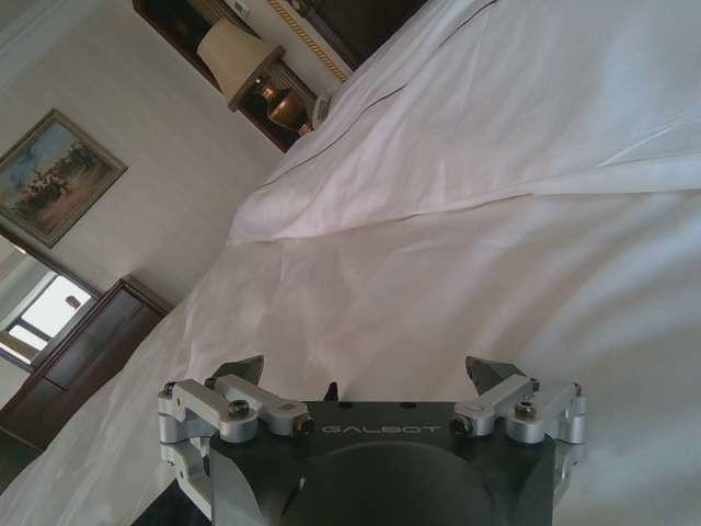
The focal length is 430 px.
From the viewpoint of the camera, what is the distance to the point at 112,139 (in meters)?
3.122

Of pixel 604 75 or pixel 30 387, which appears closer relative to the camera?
pixel 604 75

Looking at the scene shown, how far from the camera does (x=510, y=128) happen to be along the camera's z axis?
277 mm

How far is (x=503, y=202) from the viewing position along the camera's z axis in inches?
11.63

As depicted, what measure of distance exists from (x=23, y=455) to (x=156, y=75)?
2759 millimetres

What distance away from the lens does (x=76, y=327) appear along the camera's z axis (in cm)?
268.9

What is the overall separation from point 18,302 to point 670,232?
3.663m

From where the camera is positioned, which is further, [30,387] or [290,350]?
[30,387]

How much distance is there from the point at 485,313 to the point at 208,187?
11.202 feet

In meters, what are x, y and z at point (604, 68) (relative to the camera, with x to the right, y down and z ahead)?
(0.135, -0.104, 0.224)

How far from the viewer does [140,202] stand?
321.0 centimetres

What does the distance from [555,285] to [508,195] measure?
3.69 inches

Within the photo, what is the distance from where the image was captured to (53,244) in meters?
3.011

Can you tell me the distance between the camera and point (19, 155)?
9.566ft

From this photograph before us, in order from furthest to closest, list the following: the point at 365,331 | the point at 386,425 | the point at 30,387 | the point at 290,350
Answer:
1. the point at 30,387
2. the point at 290,350
3. the point at 365,331
4. the point at 386,425

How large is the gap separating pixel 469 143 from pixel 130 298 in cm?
291.3

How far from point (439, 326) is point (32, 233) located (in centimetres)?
352.2

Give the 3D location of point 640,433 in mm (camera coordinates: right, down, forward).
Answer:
(99, 56, 143)

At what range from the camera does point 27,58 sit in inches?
114.96

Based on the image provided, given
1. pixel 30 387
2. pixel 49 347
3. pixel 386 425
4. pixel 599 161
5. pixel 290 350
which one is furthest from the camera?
pixel 49 347

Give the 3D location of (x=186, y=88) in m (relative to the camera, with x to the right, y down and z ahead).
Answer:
(-1.231, -1.382, 3.293)

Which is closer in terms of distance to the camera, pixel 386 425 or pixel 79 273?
pixel 386 425

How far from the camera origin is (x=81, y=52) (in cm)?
303.0
